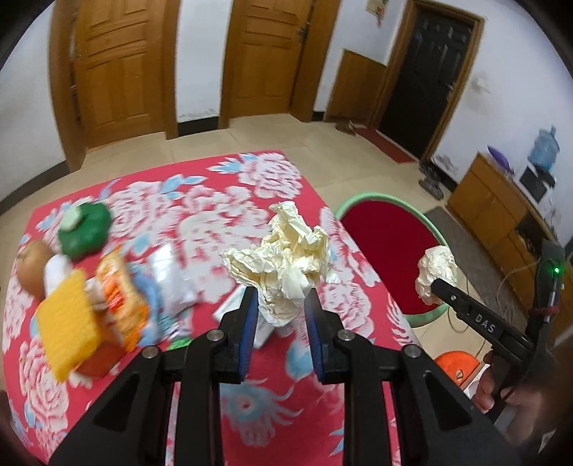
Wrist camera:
Point (244, 384) — depth?
Roughly 0.16 m.
Point (321, 206) is how far from the camera?
Roughly 0.32 m.
Going by depth from the camera, is point (117, 141) the nearer one relative to point (175, 165)? (yes/no)
No.
Point (465, 240) further away than point (237, 88)? (yes/no)
No.
What's the depth to point (134, 131)?
Roughly 1.41 m.
Distance, point (237, 88) to point (117, 141)?
Roughly 1.19 m.
